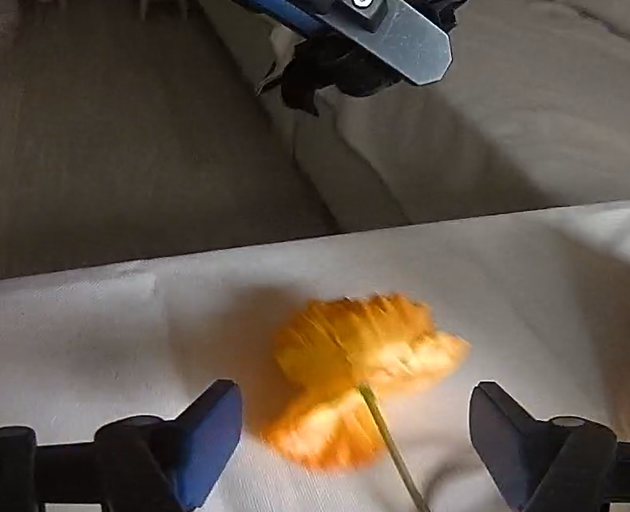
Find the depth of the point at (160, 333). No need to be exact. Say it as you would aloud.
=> Twenty-two centimetres.
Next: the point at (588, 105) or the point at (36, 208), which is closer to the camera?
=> The point at (588, 105).
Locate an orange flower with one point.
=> (362, 367)
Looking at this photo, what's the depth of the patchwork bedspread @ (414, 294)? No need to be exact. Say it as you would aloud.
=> Not in frame.
